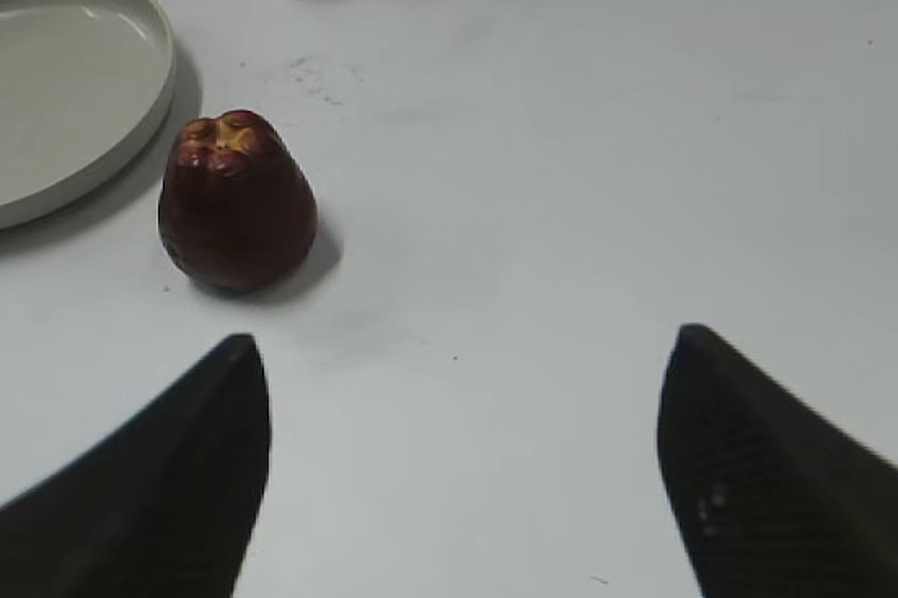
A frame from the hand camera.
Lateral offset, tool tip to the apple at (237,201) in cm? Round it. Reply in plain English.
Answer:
My estimate is 10 centimeters left.
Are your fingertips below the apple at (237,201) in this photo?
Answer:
Yes.
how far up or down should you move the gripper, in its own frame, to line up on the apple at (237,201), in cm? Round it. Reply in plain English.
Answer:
Move 6 centimeters down.
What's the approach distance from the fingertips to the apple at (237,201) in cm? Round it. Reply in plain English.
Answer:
Around 22 centimeters forward.
